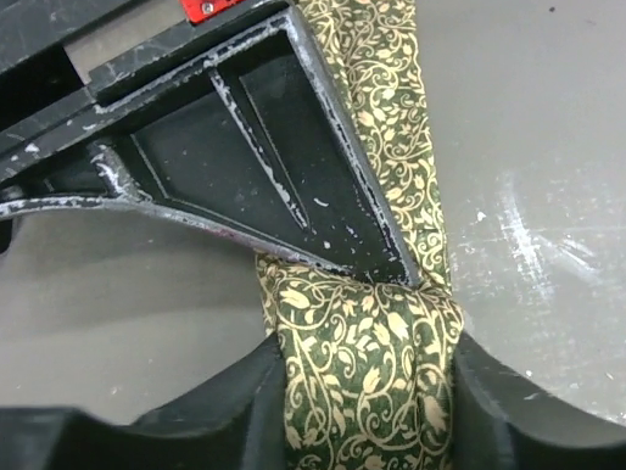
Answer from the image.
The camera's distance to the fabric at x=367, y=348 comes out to 11.3 cm.
